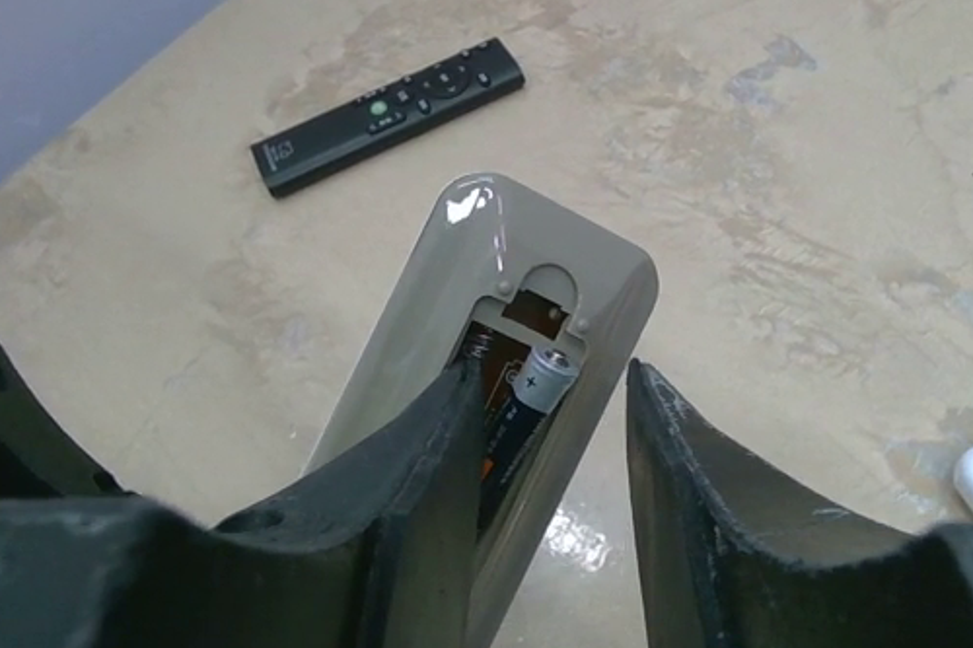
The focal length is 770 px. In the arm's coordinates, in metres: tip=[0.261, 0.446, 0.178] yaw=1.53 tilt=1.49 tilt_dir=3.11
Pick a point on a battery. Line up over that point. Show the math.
Battery: pixel (549, 372)
Spot straight below the gripper: (558, 391)
Error right in the picture: about -0.001 m
Error up in the picture: about 0.003 m
Picture right, in the arm's axes = (cos(yaw), sin(yaw)) = (cos(1.53), sin(1.53)) = (0.041, 0.999)
Picture up, in the arm's axes = (-sin(yaw), cos(yaw)) = (-0.999, 0.041)
Move = error right * picture right + error up * picture up = -0.001 * (0.041, 0.999) + 0.003 * (-0.999, 0.041) = (-0.003, -0.001) m
New position = tip + move = (0.261, 0.446) + (-0.003, -0.001) = (0.258, 0.445) m
Distance to move = sqrt((-0.003)^2 + (-0.001)^2) = 0.003 m
Lined up before moving (within 0.02 m)? 0.003 < 0.02, so yes
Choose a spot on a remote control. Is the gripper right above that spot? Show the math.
Remote control: pixel (388, 115)
Spot straight below the gripper: (558, 391)
Error right in the picture: about -0.109 m
Error up in the picture: about 0.240 m
Picture right, in the arm's axes = (cos(yaw), sin(yaw)) = (cos(1.53), sin(1.53)) = (0.041, 0.999)
Picture up, in the arm's axes = (-sin(yaw), cos(yaw)) = (-0.999, 0.041)
Move = error right * picture right + error up * picture up = -0.109 * (0.041, 0.999) + 0.240 * (-0.999, 0.041) = (-0.244, -0.099) m
New position = tip + move = (0.261, 0.446) + (-0.244, -0.099) = (0.017, 0.347) m
Distance to move = sqrt((-0.244)^2 + (-0.099)^2) = 0.263 m
Lined up (within 0.02 m)? 0.263 >= 0.02, so no
